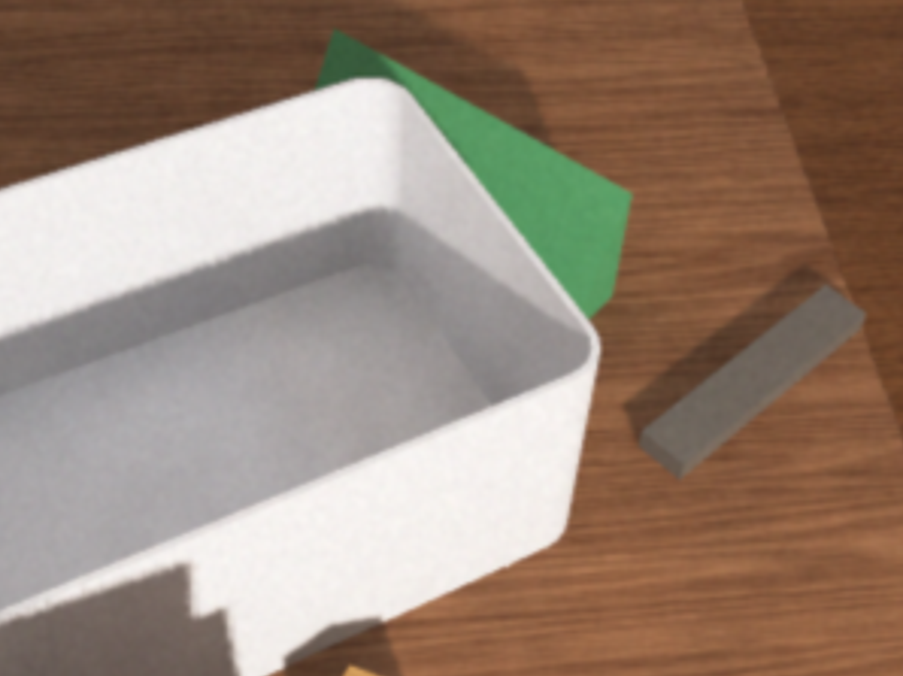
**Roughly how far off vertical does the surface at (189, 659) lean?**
~0 deg

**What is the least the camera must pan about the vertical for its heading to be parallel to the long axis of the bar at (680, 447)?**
~44 deg

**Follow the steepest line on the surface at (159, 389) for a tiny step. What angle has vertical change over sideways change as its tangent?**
~0 deg

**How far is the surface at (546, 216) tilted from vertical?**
~30 deg

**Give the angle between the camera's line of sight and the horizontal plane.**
~49 deg

